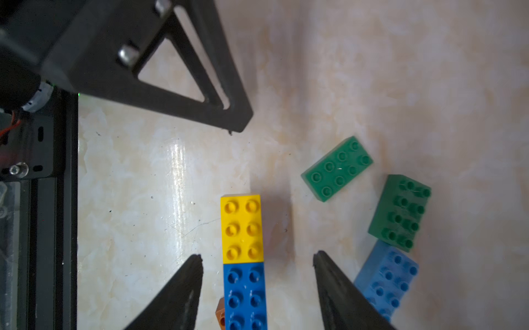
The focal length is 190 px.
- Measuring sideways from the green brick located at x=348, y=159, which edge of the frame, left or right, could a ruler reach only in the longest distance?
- left
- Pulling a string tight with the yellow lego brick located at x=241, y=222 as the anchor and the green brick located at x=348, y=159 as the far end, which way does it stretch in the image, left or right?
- right
